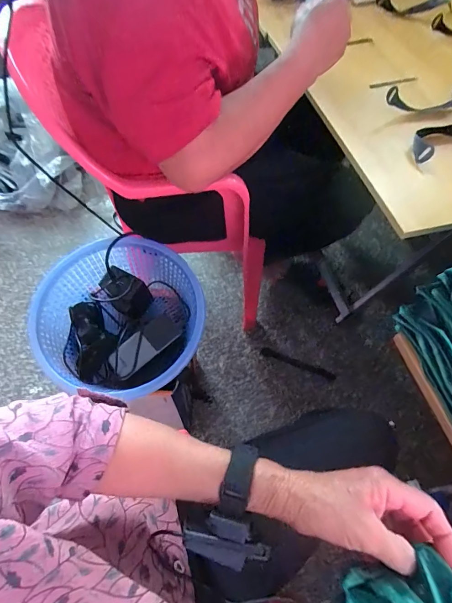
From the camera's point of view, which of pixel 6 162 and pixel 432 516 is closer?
pixel 432 516

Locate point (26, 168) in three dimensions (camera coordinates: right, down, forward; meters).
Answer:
(-0.632, -0.417, 1.097)

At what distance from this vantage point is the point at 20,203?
3.768 feet

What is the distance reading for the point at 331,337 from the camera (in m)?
1.010

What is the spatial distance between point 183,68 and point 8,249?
981 mm

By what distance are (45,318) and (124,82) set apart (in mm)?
373

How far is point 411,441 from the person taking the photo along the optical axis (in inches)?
31.93

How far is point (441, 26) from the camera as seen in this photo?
75.8 centimetres

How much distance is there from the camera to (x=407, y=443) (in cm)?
81.0

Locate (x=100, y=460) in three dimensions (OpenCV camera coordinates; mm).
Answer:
(-114, 144, 306)

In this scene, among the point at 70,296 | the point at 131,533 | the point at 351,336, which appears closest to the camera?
the point at 131,533

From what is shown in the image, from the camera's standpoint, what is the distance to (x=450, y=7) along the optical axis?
823 millimetres

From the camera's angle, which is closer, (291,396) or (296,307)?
(291,396)

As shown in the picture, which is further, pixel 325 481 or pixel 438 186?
pixel 438 186

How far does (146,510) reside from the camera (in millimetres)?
391

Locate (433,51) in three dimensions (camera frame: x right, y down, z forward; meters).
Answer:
(0.388, -0.470, 0.723)

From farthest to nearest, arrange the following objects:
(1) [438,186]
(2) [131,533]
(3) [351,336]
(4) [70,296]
(3) [351,336] → (4) [70,296] → (1) [438,186] → (2) [131,533]

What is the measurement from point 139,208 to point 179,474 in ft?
1.800

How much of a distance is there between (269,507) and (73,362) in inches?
16.54

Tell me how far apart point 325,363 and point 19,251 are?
3.297 feet

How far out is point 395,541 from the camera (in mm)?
278

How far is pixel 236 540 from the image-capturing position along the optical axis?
11.52 inches

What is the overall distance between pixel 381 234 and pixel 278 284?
1.307ft
